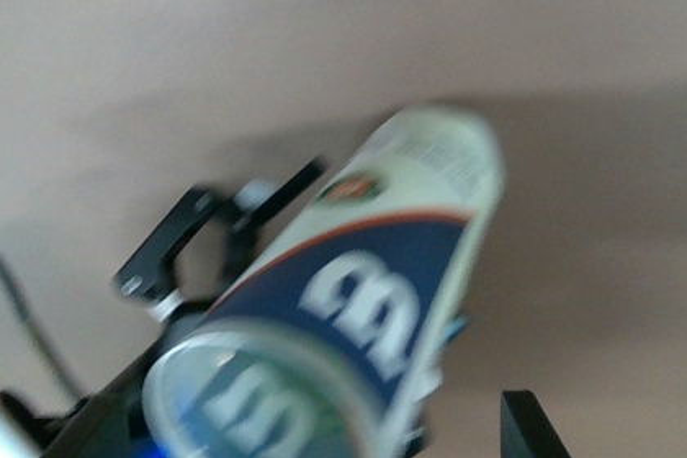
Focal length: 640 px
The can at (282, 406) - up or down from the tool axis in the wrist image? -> down
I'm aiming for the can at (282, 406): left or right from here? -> left
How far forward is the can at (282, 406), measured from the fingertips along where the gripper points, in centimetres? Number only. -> 2.9
